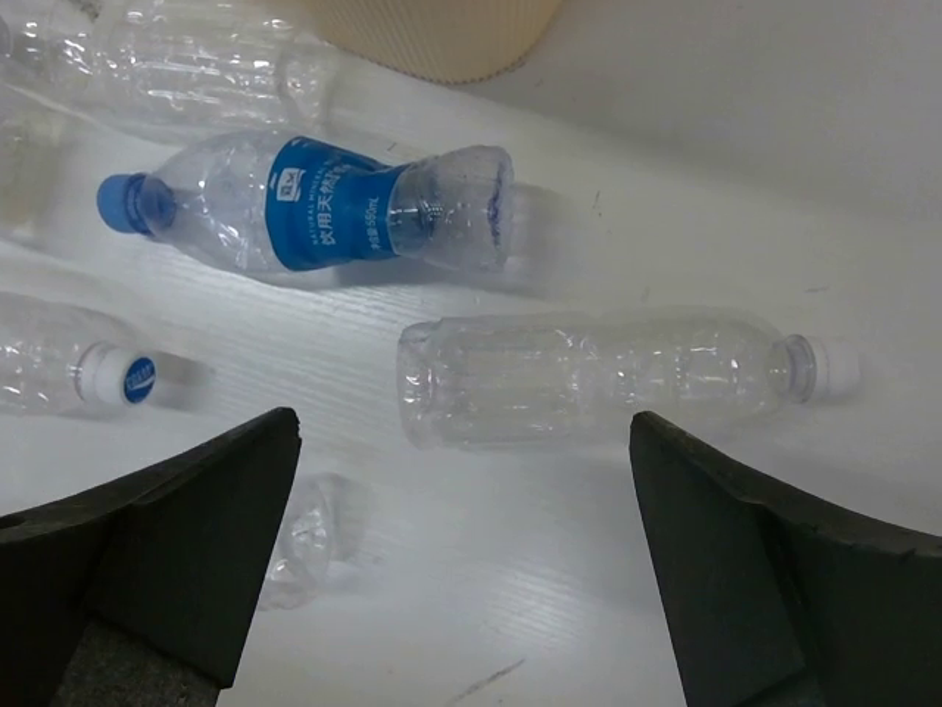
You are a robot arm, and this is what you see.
**Question:** Estimate how far the white-capped bottle at pixel (x=486, y=382) sits to the left or right of the gripper tips. In cm, please.
**Answer:** Probably 0.6 centimetres to the right.

**Question:** How far from the camera would you say the blue-labelled bottle at pixel (x=259, y=202) is (cm)?
**Answer:** It's 26.3 centimetres away.

**Question:** How far in front of the end effector tip, along its axis, is the white-capped bottle at pixel (x=486, y=382) (cm)?
**Answer:** 10.7 centimetres more.

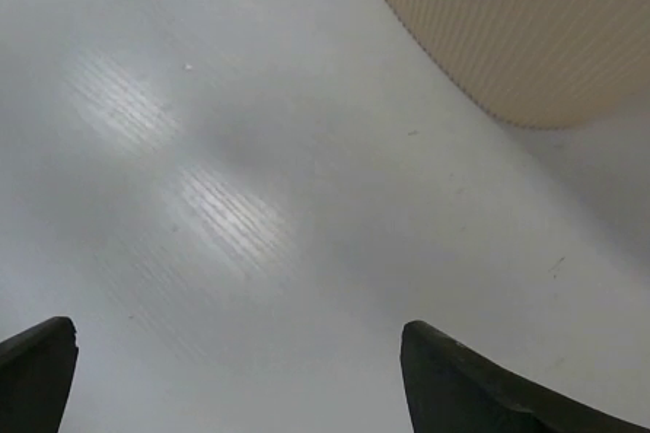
**Question:** Estimate how far the tall beige slatted bin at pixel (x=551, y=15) sits to the left or right of the gripper tips. In cm, please.
**Answer:** Probably 12.7 centimetres to the right.

**Question:** How far from the camera would you say the tall beige slatted bin is (cm)?
**Answer:** It's 23.6 centimetres away.

